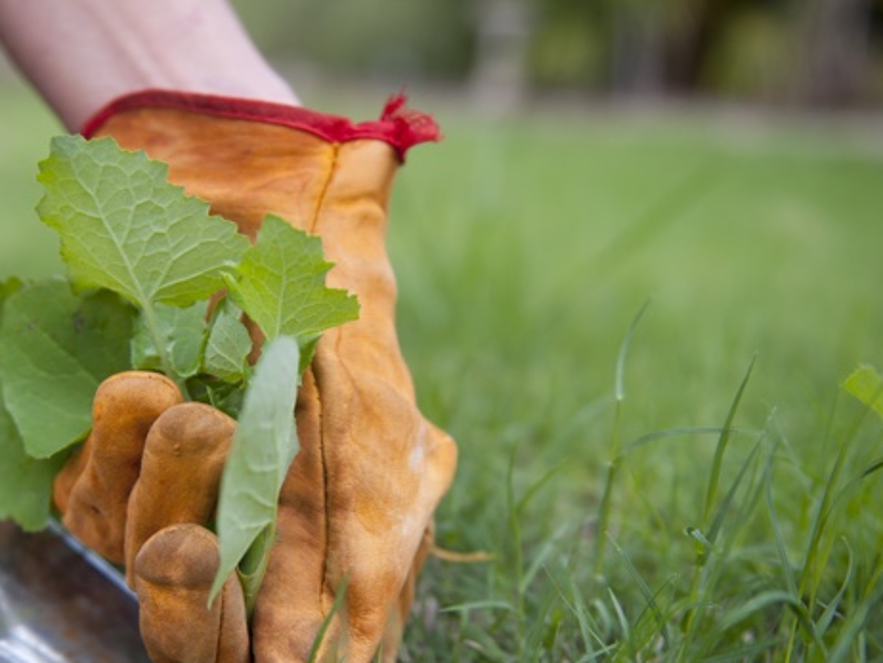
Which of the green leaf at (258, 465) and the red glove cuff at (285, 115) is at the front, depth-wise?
green leaf
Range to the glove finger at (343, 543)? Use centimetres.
45.2
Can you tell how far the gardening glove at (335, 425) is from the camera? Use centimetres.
46.2
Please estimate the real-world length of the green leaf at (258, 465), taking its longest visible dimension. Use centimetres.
7.3
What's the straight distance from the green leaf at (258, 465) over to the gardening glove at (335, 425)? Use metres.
0.061
